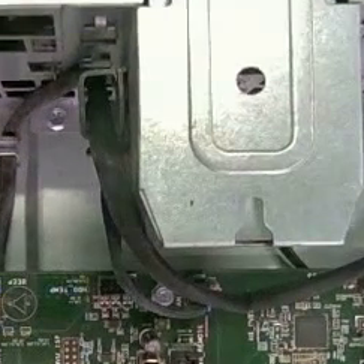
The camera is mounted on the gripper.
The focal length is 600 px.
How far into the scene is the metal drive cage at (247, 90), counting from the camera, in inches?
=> 5.3 inches.
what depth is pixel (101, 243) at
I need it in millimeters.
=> 220 millimeters.
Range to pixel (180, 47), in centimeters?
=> 13.4 centimeters.
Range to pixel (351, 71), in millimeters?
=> 139 millimeters.
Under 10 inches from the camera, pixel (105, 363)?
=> Yes.
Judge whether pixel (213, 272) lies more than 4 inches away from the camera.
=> Yes.
